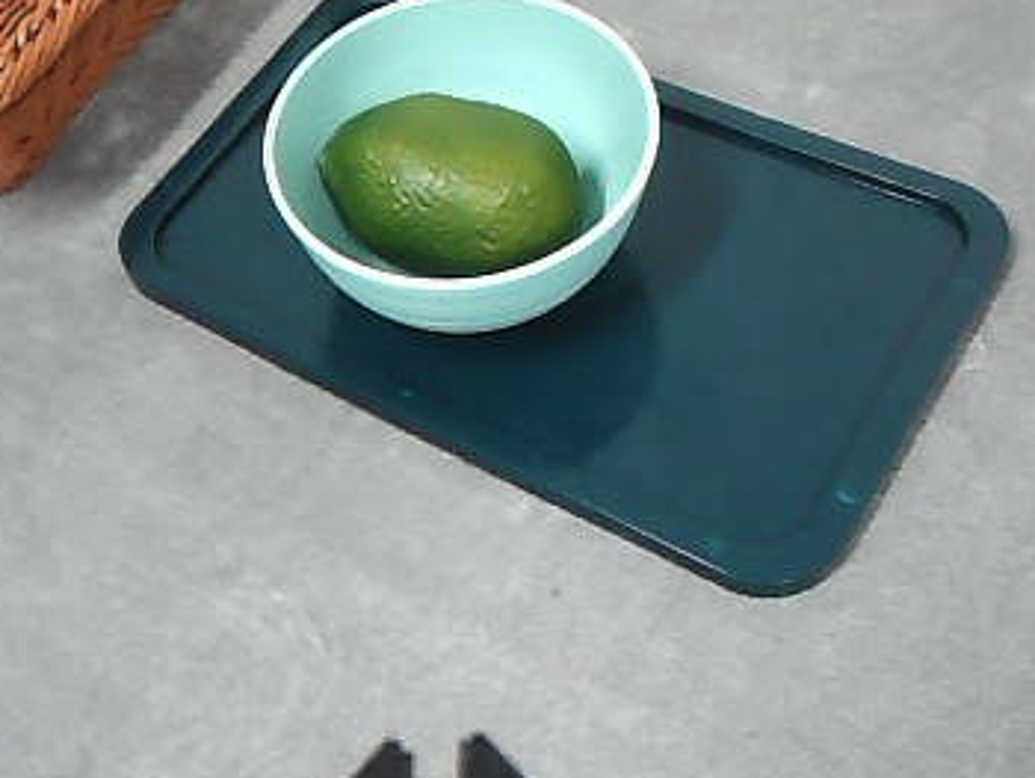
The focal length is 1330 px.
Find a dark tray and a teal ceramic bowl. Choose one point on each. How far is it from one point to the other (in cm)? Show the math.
Dark tray: pixel (723, 400), depth ≈ 41.1 cm
Teal ceramic bowl: pixel (518, 51), depth ≈ 43.6 cm
Difference across the image ≈ 13.1 cm
Depth difference = 43.6 - 41.1 = 2.5 cm
Total distance = √(difference across the image² + depth difference²) = √(13.1² + 2.5²) = 13.3 cm
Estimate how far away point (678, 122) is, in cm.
47.2
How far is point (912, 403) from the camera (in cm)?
39.9
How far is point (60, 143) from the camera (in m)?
0.505
